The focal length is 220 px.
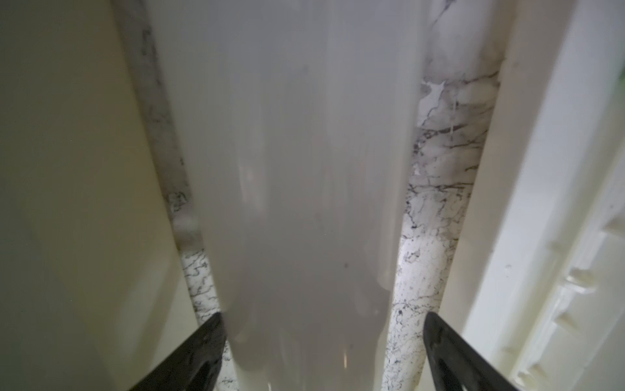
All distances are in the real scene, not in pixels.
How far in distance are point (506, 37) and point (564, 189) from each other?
6.1cm

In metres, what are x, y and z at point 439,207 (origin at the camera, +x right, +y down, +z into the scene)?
(0.060, 0.004, 0.108)

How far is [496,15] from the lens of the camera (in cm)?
7.9

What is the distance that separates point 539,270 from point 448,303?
0.046 m

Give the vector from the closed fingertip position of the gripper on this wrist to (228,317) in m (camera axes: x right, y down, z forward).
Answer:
(-0.042, 0.000, 0.004)

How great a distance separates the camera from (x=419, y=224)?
111 millimetres

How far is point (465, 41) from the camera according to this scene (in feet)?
0.269

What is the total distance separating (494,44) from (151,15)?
0.123 metres

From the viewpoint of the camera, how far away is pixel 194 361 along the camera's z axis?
0.074m

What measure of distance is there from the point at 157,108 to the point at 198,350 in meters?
0.084

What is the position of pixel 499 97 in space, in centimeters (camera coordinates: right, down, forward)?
(7.4, -3.9, 8.9)

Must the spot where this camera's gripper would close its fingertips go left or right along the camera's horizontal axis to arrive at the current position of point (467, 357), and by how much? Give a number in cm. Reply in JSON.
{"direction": "right", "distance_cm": 4.8}

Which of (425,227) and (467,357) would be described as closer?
(467,357)

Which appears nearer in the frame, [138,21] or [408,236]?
[138,21]

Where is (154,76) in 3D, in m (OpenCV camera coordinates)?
(-0.060, -0.042, 0.079)

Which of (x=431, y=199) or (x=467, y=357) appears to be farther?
(x=431, y=199)

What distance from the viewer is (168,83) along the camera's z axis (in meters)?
0.079

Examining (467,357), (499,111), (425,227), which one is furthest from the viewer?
(425,227)

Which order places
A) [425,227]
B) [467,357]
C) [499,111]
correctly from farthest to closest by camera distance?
[425,227] > [499,111] > [467,357]

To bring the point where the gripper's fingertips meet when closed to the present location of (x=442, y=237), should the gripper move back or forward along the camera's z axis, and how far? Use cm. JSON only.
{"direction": "forward", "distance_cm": 2.0}

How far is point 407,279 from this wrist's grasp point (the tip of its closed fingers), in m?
0.058

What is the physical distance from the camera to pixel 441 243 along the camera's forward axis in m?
0.117

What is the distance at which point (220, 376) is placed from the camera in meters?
0.140

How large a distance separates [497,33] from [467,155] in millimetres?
43

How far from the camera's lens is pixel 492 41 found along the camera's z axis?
82mm

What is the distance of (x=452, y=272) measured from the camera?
0.123 meters

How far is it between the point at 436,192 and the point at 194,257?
12.1 centimetres
